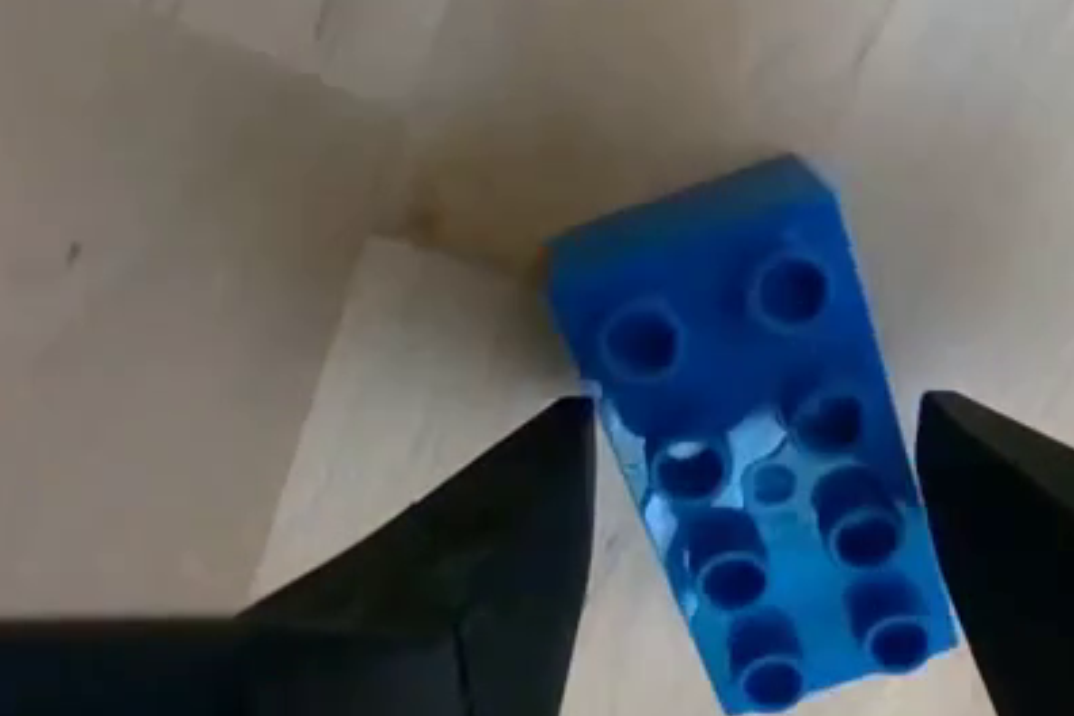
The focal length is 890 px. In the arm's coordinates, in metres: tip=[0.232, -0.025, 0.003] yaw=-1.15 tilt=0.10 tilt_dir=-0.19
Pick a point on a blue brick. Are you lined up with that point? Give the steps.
Blue brick: at (755, 465)
Spot straight below the gripper: (750, 453)
Gap right in the image ~ 0.000 m
Gap up in the image ~ 0.001 m
Image right, in the arm's axes = (cos(yaw), sin(yaw)) = (cos(-1.15), sin(-1.15)) = (0.408, -0.913)
Image up, in the arm's axes = (-sin(yaw), cos(yaw)) = (0.913, 0.408)
Move = gap right * image right + gap up * image up = 0.000 * (0.408, -0.913) + 0.001 * (0.913, 0.408) = (0.001, 0.000) m
Target = tip + move = (0.232, -0.025) + (0.001, 0.000) = (0.233, -0.025) m
Length of the move = sqrt(0.001**2 + 0.000**2) = 0.001 m
Lined up (within 0.02 m)? 0.001 < 0.02, so yes
